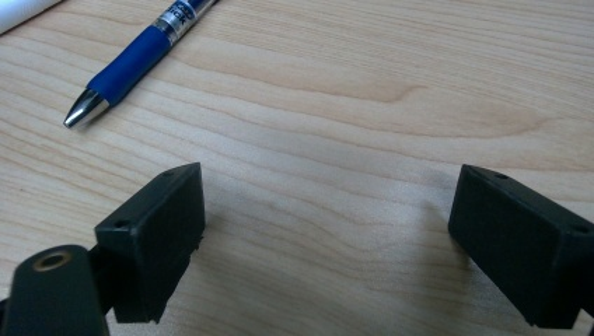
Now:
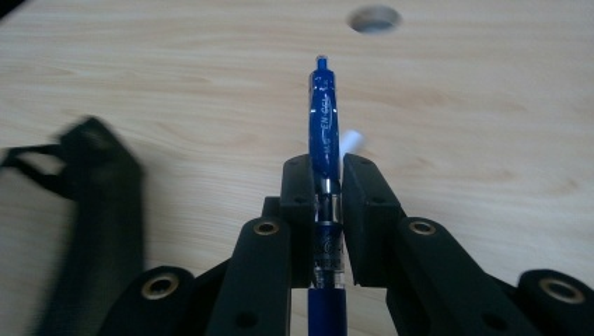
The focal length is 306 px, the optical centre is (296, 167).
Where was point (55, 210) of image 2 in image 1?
out of view
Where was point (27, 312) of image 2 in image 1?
out of view
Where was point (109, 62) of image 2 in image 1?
out of view
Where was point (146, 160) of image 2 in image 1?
out of view
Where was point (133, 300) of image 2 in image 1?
on the gripper
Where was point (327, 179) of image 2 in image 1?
moved
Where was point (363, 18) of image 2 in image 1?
out of view
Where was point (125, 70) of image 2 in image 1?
out of view
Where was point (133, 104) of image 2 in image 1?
out of view
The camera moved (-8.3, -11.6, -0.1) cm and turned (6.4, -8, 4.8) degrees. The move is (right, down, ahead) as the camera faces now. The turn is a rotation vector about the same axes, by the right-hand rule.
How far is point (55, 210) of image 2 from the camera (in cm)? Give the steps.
In image 1: out of view, so can't triangulate
Depth by eye ≈ 23.3 cm
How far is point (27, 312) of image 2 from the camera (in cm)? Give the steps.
In image 1: out of view, so can't triangulate
Depth by eye ≈ 19.0 cm
